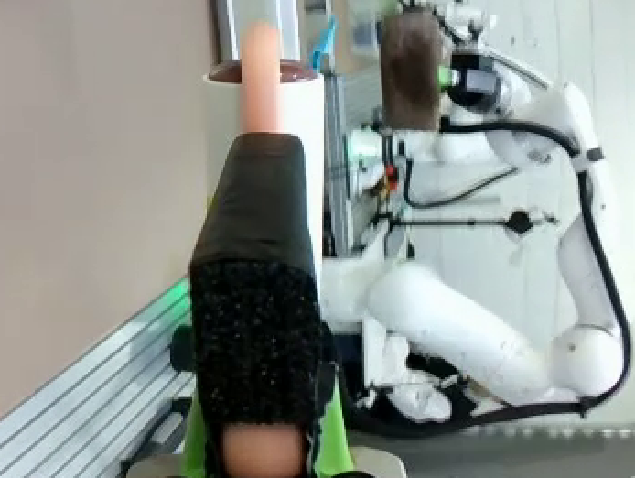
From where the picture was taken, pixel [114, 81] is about 61cm away.
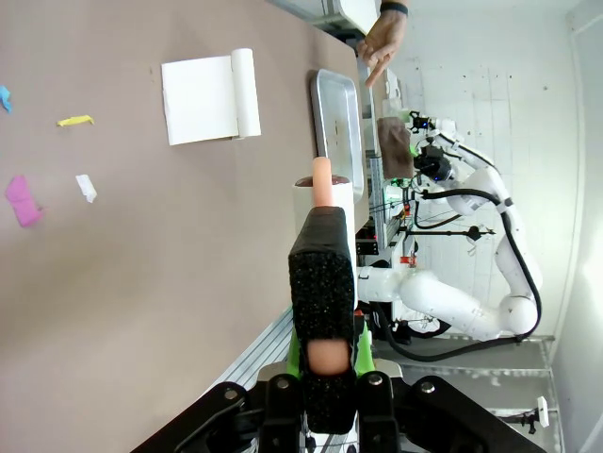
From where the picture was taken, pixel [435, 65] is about 312cm away.
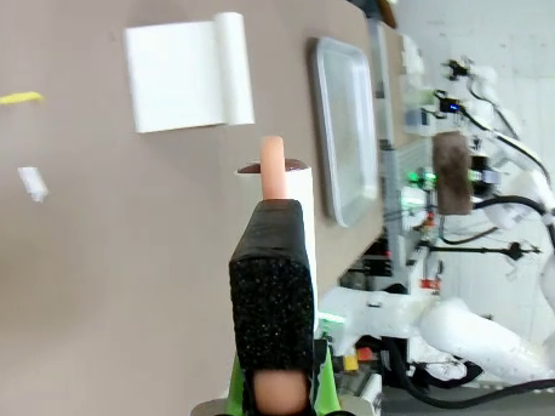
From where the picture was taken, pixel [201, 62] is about 40cm away.
